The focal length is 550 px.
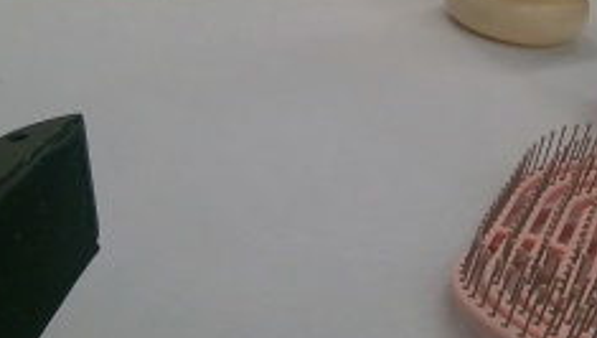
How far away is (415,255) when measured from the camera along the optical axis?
0.209 m

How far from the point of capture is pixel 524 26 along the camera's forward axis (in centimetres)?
36.3

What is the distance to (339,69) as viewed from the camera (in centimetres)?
32.8

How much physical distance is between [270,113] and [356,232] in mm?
93

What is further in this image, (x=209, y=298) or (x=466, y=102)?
(x=466, y=102)

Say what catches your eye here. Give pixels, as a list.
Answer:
- hairbrush (583,278)

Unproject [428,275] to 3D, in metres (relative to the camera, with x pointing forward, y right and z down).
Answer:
(0.201, 0.047, 0.038)

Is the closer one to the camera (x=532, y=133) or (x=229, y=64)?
(x=532, y=133)

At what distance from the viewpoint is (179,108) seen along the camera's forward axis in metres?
0.278

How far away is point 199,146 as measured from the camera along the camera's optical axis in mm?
253

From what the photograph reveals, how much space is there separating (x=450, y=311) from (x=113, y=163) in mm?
148

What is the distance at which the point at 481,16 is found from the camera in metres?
0.372

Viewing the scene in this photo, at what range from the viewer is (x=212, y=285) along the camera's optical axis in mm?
189

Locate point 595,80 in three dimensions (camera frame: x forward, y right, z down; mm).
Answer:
(349, 192, -58)

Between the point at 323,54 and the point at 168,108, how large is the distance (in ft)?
0.370

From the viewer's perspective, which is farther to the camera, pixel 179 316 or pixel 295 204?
pixel 295 204

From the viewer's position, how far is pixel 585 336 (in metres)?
0.160

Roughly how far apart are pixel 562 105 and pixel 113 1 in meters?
0.306
